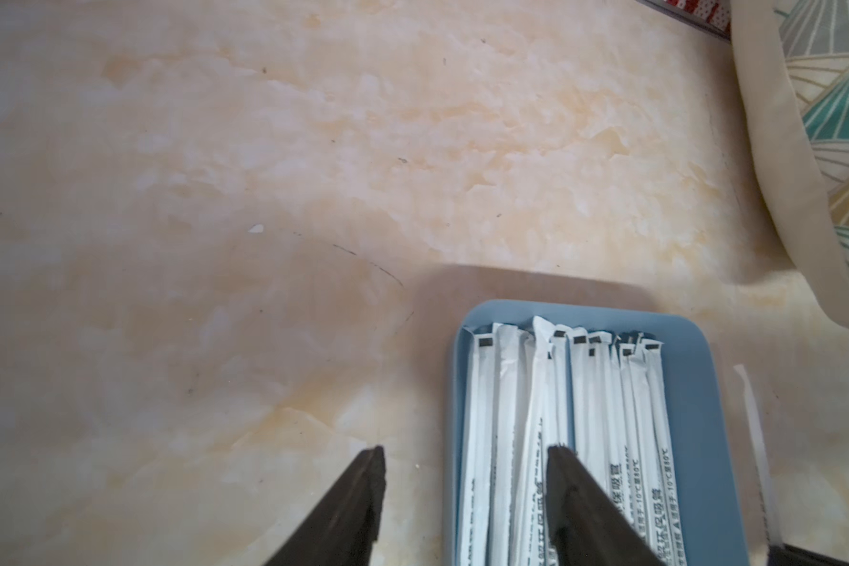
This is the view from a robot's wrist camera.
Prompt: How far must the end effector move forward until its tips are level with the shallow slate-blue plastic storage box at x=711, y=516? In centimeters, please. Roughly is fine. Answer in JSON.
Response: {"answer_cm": 6}

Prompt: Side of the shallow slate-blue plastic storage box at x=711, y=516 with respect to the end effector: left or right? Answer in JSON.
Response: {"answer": "right"}

